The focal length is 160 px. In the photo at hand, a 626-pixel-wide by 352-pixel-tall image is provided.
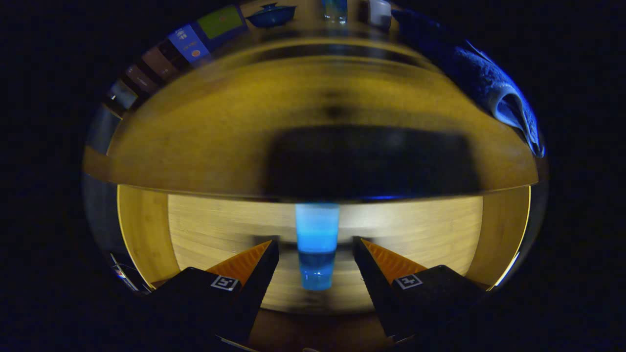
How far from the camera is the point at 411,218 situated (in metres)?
0.143

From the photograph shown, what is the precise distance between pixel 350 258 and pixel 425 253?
0.095 m

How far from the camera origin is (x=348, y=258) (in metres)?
0.148

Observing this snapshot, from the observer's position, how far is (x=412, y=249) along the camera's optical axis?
5.58 inches

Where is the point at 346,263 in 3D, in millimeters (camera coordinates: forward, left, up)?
(148, -32, -98)

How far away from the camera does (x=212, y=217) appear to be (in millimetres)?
168

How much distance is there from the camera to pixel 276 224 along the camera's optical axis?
0.156m

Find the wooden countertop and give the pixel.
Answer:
(205, 132)

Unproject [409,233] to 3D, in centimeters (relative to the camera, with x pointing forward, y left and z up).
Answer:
(14.4, -10.0, -6.3)

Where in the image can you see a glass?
(335, 10)

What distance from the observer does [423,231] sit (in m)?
0.142

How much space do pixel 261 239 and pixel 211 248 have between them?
9.0 centimetres

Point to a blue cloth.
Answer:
(489,83)

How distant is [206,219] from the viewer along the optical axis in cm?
17.0

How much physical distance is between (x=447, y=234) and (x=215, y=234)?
29.4cm

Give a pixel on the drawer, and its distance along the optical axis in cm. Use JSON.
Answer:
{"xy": [420, 230], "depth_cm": 14.3}

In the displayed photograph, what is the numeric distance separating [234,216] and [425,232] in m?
0.220

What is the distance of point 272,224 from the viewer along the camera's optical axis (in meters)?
0.157

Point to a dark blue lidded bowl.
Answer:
(271, 14)

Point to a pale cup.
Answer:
(380,11)
